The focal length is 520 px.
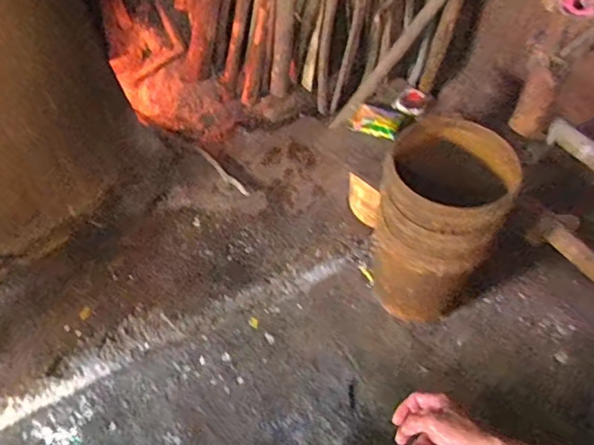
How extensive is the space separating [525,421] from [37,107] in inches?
68.92

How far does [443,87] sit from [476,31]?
0.327 meters

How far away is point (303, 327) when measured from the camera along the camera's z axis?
1.601 metres

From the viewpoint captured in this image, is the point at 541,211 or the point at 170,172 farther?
the point at 170,172

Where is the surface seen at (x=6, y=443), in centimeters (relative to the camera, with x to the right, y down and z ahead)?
(-79.0, 60.0, 140.6)

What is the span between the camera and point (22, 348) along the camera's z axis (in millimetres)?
1610

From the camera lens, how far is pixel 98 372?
1564mm

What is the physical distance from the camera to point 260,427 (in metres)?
1.418

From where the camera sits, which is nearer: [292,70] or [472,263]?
[472,263]

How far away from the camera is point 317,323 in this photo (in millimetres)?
1608

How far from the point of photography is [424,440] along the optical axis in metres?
0.639

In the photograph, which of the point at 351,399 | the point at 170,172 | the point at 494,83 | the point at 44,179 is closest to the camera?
the point at 351,399

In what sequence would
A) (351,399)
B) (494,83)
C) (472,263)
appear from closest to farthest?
(472,263), (351,399), (494,83)

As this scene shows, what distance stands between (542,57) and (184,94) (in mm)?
1611

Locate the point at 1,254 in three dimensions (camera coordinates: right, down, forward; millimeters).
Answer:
(-996, 107, 1745)

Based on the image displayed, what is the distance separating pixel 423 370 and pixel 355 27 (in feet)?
4.312

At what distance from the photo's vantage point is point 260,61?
213.6cm

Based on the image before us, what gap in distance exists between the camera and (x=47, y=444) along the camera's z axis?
1.387 m

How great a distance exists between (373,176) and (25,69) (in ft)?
3.556

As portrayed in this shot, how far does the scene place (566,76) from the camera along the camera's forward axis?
1221 millimetres

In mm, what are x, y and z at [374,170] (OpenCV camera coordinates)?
(228, -154, 1521)

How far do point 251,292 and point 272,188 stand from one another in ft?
1.562

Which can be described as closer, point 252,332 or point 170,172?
point 252,332
